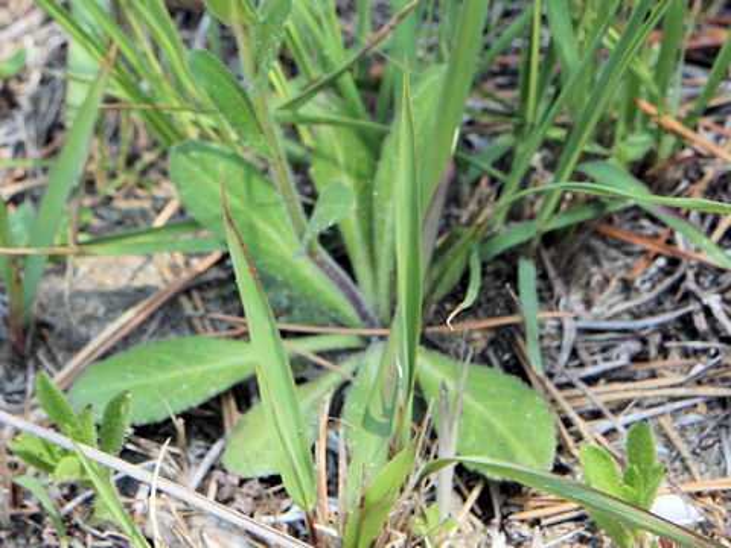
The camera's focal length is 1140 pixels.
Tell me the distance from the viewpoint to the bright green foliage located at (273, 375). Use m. approximately 0.250 m
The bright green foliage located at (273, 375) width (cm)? approximately 0.7 cm
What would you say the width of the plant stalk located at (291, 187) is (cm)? approximately 0.4 cm
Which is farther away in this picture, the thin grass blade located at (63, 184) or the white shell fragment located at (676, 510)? the thin grass blade
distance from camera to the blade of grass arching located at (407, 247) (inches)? approximately 9.7 in
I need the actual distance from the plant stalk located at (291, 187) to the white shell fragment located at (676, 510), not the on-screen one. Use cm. approximately 12.4 cm
